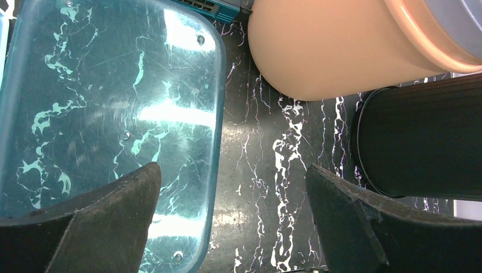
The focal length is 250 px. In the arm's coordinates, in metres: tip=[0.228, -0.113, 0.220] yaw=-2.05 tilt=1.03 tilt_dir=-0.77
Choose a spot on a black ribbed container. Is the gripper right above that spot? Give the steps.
Black ribbed container: at (417, 137)
Where the gripper would land: (171, 163)
Gap right in the picture ≈ 0.364 m
Gap up in the picture ≈ 0.039 m
Picture right, in the arm's axes = (cos(yaw), sin(yaw)) = (cos(-2.05), sin(-2.05)) = (-0.461, -0.887)
Picture up, in the arm's axes = (-sin(yaw), cos(yaw)) = (0.887, -0.461)
Move = gap right · picture right + gap up · picture up = 0.364 · (-0.461, -0.887) + 0.039 · (0.887, -0.461) = (-0.133, -0.341) m
Target = tip + move = (0.228, -0.113) + (-0.133, -0.341) = (0.095, -0.454) m
Length of the move = √((-0.133)² + (-0.341)²) = 0.366 m
Lined up (within 0.02 m)? 0.366 ≥ 0.02, so no
